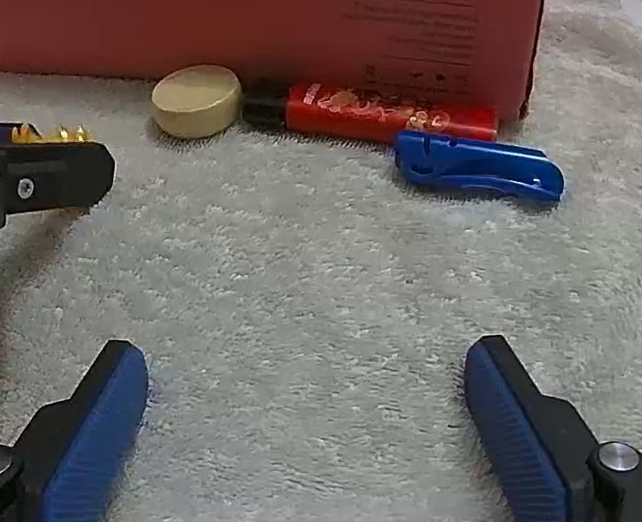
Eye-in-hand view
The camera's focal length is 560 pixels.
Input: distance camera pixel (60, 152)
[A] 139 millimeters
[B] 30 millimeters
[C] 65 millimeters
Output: [A]
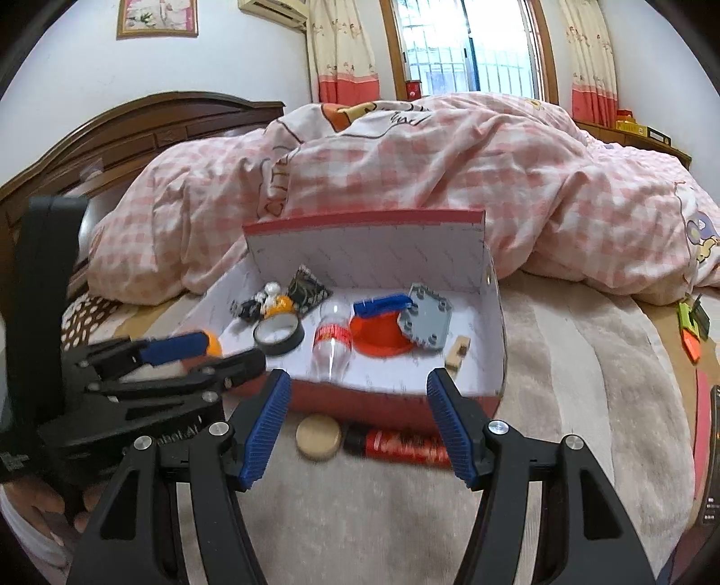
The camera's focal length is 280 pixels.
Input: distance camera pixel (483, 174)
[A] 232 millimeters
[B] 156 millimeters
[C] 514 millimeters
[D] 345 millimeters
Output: [A]
